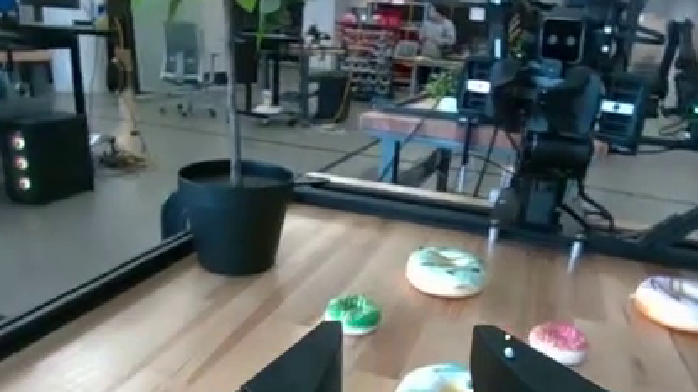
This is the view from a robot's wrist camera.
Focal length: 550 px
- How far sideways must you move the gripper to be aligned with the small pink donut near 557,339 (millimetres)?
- Approximately 151 millimetres to the right.
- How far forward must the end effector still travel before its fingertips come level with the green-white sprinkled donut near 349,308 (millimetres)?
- It's 350 millimetres.
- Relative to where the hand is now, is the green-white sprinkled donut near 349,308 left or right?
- Should be left.
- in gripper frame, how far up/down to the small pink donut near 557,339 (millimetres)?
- The up/down offset of the small pink donut near 557,339 from the tool axis, in the gripper frame, is 170 millimetres down.
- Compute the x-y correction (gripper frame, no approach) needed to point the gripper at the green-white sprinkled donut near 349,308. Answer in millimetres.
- The gripper should go 30 millimetres to the left and 155 millimetres down.
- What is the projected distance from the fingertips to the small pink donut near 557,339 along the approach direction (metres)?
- The small pink donut near 557,339 is 0.322 metres ahead.
